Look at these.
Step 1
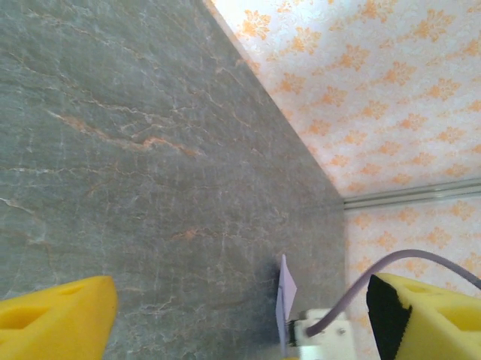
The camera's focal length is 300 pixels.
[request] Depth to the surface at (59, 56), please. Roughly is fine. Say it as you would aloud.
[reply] two hundred fifty-six millimetres
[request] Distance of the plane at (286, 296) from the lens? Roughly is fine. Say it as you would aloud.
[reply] four hundred fifty-two millimetres
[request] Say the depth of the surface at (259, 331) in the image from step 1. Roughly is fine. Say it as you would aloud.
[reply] four hundred twenty millimetres
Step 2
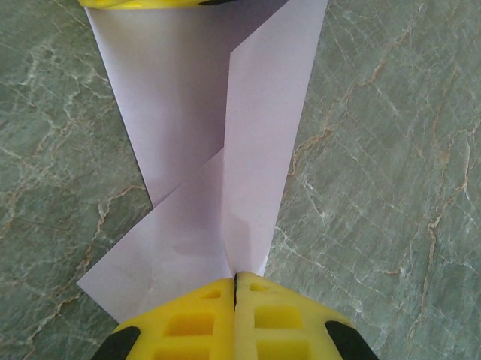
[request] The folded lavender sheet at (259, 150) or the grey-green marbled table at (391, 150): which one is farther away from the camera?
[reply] the grey-green marbled table
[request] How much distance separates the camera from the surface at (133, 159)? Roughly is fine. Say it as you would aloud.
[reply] ninety-three millimetres
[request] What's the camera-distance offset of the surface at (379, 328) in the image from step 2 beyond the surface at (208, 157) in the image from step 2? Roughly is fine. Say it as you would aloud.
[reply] thirty-two millimetres
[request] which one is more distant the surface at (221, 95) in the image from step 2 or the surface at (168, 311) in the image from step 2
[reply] the surface at (221, 95) in the image from step 2
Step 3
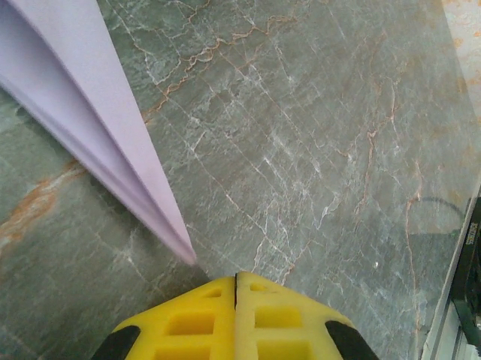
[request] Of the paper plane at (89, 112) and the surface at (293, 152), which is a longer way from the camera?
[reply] the surface at (293, 152)
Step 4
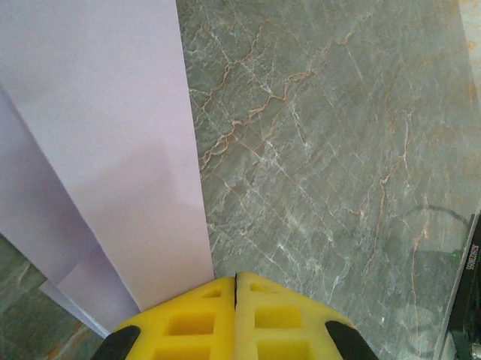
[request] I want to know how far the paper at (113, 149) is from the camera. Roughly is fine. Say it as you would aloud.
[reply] seventy-two millimetres
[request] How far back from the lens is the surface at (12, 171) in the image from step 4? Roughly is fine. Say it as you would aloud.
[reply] sixty-two millimetres
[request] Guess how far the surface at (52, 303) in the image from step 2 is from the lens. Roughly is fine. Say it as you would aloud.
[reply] seventy-nine millimetres
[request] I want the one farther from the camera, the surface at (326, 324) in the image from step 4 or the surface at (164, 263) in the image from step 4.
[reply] the surface at (164, 263) in the image from step 4
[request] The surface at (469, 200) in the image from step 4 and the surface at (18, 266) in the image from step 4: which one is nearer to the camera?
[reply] the surface at (18, 266) in the image from step 4
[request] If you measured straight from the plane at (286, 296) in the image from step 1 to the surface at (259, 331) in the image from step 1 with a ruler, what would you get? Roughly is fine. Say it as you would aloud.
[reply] sixty-five millimetres
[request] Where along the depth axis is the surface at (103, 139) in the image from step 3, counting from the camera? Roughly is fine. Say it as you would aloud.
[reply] seventy-seven millimetres
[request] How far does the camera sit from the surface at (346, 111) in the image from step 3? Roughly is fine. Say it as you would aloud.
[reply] one hundred seventy-seven millimetres
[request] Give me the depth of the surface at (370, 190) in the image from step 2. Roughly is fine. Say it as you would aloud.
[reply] one hundred forty-four millimetres
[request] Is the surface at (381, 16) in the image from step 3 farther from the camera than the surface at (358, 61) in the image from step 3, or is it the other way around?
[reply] the surface at (381, 16) in the image from step 3
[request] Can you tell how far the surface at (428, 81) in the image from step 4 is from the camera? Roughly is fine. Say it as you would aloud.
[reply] two hundred seventy-six millimetres
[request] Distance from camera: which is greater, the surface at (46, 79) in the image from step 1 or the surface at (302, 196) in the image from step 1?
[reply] the surface at (302, 196) in the image from step 1
